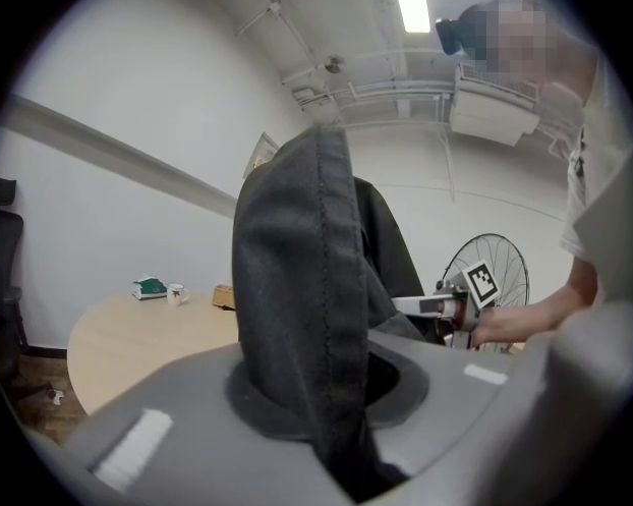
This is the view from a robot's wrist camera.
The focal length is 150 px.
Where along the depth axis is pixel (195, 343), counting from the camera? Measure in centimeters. 31.9 centimeters.
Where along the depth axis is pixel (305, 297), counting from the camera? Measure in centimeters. 6.5 centimeters.
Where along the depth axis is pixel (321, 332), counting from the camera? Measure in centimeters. 6.1 centimeters.
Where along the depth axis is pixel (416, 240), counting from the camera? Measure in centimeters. 136.3 centimeters.
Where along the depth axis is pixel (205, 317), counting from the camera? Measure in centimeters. 51.8 centimeters.
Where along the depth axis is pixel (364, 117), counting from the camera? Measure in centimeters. 170.7 centimeters.
